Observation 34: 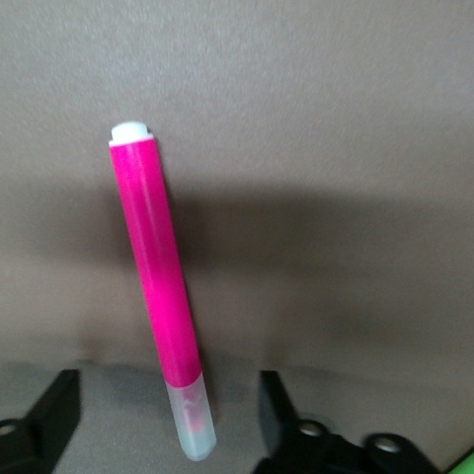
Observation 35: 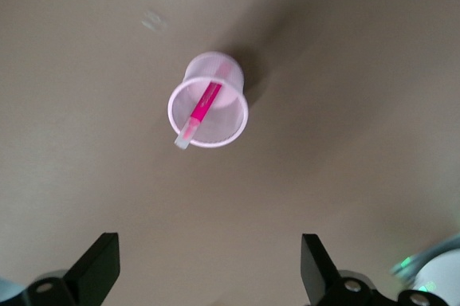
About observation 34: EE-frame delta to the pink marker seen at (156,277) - 0.1 inches to the left / 2.0 inches up / 0.9 inches back.
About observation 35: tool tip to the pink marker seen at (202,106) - 8.4 inches.
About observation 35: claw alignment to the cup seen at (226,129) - 0.2 inches to the right / 1.3 inches up.
